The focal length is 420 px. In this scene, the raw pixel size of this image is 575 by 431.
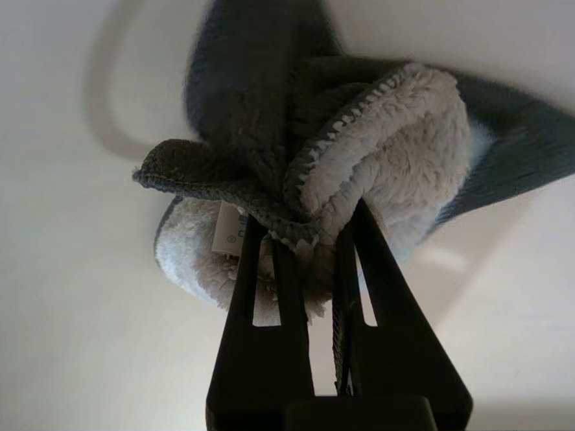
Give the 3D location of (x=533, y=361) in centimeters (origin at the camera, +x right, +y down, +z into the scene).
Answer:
(13.2, 7.9, 23.1)

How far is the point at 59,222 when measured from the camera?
200 mm

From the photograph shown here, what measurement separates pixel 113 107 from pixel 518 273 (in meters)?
0.21

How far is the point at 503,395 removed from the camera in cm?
23.9

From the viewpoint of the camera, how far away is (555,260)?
0.689 feet

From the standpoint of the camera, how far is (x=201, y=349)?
0.766 feet

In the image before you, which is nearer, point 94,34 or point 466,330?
point 94,34

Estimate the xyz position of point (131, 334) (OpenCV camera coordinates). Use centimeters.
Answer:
(-8.5, 6.5, 22.7)

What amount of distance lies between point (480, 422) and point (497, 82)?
0.19 m

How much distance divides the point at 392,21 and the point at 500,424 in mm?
226

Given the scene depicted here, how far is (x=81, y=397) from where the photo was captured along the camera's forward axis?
23.9 cm

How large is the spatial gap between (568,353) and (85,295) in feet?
0.84

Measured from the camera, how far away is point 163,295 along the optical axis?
0.724 ft

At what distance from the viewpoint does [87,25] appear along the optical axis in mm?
163

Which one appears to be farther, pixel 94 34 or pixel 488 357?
pixel 488 357

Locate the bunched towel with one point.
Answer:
[372,154]

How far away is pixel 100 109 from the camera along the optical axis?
0.595 ft
